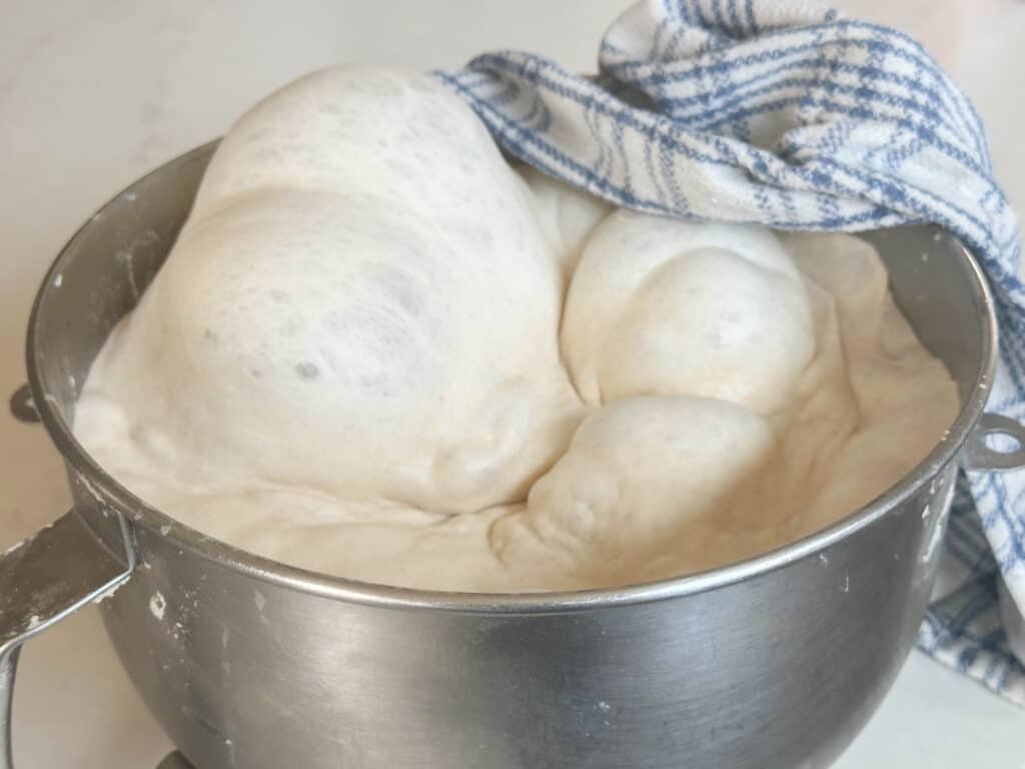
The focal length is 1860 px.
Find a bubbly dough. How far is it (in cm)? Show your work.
Position in the image: (493, 363)
Edge pixels: (124, 320), (948, 419)
Apparent size = sqrt((948 - 124)^2 + (419 - 320)^2) = 830 px
Actual size ≈ 22.2 cm
Distance from the camera = focal length * actual size / apparent size = 1860 * 22.2 / 830 = 49.7 cm
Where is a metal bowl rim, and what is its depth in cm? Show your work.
Position in the image: (484, 600)
Edge pixels: (69, 464), (923, 485)
Apparent size = sqrt((923 - 69)^2 + (485 - 464)^2) = 854 px
Actual size ≈ 17.8 cm
Distance from the camera = focal length * actual size / apparent size = 1860 * 17.8 / 854 = 38.8 cm
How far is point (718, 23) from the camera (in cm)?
56.6
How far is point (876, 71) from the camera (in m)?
0.52
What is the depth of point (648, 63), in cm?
56.0
